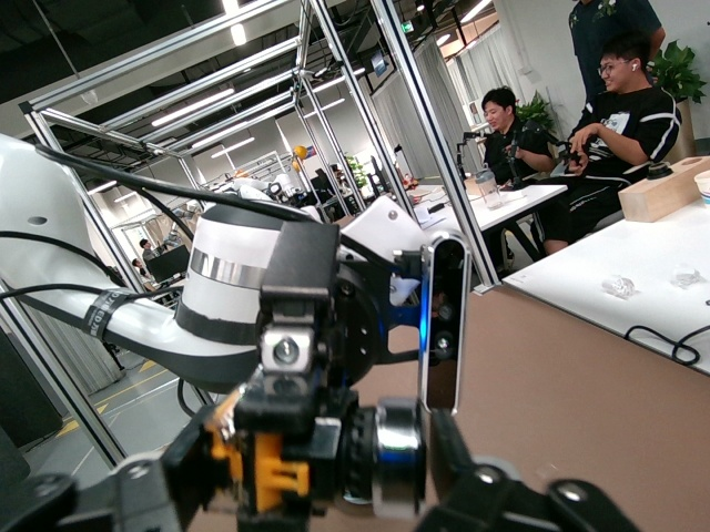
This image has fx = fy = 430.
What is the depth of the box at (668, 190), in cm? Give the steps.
True span ≈ 9.8 cm
Endpoints: (662, 178), (678, 209)
Span in pixels = √((678 - 662)² + (209 - 178)²) = 35 px
Distance = focal length × true span / span in pixels = 430 × 9.8 / 35 = 120.4 cm
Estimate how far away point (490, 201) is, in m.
2.24
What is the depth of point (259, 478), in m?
0.12
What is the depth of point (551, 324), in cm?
93.3
